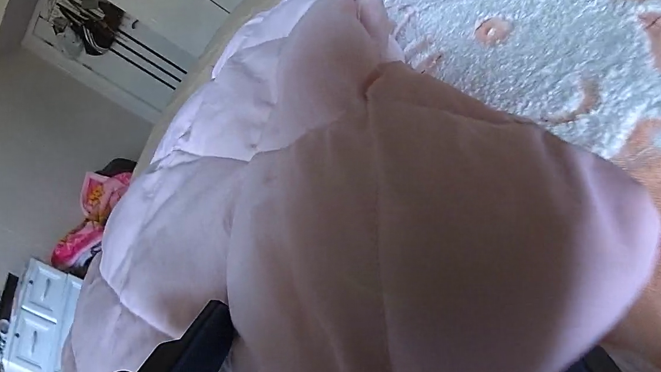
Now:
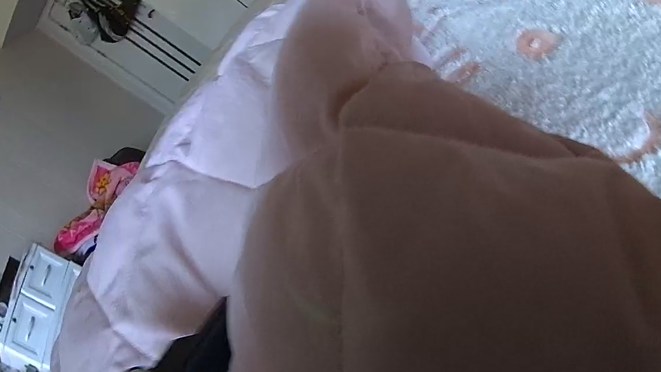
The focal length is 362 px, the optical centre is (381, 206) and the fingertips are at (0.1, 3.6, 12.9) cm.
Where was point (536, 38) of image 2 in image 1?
[492, 27]
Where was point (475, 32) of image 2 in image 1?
[440, 25]
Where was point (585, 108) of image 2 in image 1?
[530, 82]
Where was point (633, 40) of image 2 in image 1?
[575, 22]
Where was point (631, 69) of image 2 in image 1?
[571, 46]
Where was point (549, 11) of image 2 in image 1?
[504, 2]
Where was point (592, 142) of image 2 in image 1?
[535, 109]
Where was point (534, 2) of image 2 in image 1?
out of view
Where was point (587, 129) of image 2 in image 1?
[532, 99]
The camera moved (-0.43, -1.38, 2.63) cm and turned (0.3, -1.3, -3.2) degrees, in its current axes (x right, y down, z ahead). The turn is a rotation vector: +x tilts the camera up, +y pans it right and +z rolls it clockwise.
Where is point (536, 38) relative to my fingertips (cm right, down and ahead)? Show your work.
Match in image 1: (492, 27)
Lens distortion: too large to triangulate
Depth by eye ≈ 15.5 cm
Right of the camera ≈ 7.7 cm
Down from the camera ≈ -8.4 cm
From the fingertips = (right, down, depth) − fingertips = (7.7, -8.4, 15.5) − (0.1, 3.6, 12.9) = (7.6, -12.0, 2.6) cm
If I closed now, would that point be between the fingertips? no
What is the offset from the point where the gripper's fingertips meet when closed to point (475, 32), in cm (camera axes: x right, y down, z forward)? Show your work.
Match in image 1: (440, 25)
Lens distortion: too large to triangulate
Depth by eye ≈ 19.0 cm
Right of the camera ≈ 5.5 cm
Down from the camera ≈ -10.2 cm
From the fingertips = (right, down, depth) − fingertips = (5.5, -10.2, 19.0) − (0.1, 3.6, 12.9) = (5.4, -13.8, 6.1) cm
If I closed now, would that point be between the fingertips? no
